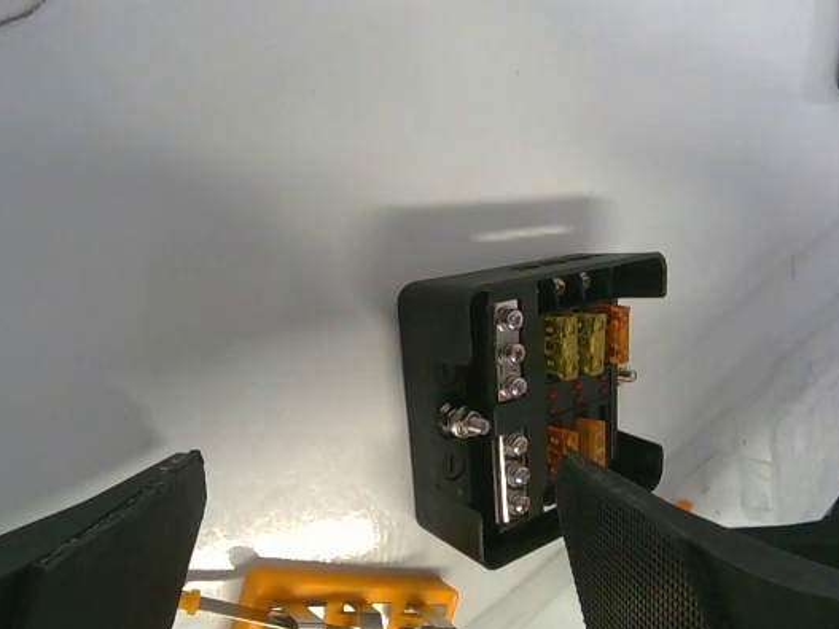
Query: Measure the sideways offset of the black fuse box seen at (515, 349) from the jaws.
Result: 4.6 cm to the right
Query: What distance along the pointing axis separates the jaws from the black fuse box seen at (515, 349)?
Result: 4.2 cm
